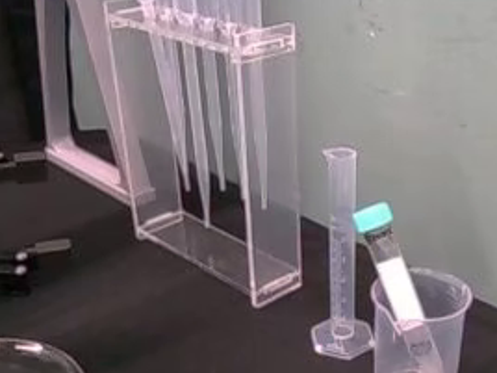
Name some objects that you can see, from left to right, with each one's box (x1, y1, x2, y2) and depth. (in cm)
1. plastic pipette: [312, 147, 373, 360]; 49.0 cm
2. clear glass tube: [323, 147, 358, 323]; 42.7 cm

